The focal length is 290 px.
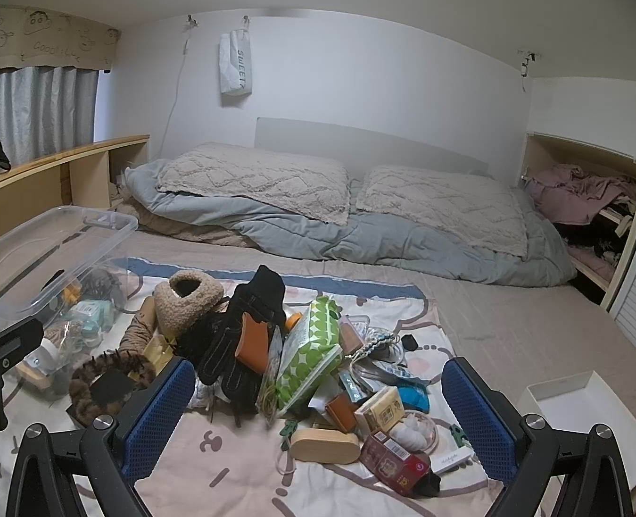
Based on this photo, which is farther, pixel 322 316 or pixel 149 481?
pixel 322 316

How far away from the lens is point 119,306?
20.59 inches

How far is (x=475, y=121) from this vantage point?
117.8cm

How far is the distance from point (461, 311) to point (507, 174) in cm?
105.3

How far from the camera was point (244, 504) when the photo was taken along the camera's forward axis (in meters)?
0.237

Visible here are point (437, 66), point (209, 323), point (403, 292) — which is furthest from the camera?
point (437, 66)

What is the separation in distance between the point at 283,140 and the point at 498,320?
1098 millimetres

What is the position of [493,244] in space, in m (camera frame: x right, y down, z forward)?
(0.622, -0.059, 0.902)

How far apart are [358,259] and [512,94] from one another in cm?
125.8

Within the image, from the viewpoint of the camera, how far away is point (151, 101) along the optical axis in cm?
109.9

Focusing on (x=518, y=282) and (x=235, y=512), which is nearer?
(x=235, y=512)

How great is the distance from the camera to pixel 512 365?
49.8 centimetres

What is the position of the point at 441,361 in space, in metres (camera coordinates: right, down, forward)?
(0.231, 0.190, 0.485)

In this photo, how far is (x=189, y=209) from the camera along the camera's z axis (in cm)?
85.5

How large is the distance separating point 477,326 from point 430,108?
102.7 cm

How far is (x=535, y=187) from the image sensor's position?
44.35 inches

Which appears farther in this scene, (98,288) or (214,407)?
(98,288)

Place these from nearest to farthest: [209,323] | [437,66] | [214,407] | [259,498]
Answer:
[259,498]
[214,407]
[209,323]
[437,66]

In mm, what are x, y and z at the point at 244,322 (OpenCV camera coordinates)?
(-110, 96, 421)

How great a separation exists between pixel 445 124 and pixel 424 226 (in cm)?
64.8

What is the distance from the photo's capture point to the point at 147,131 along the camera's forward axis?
116.5 centimetres

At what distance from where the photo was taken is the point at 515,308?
720 mm

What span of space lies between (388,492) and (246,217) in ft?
2.654
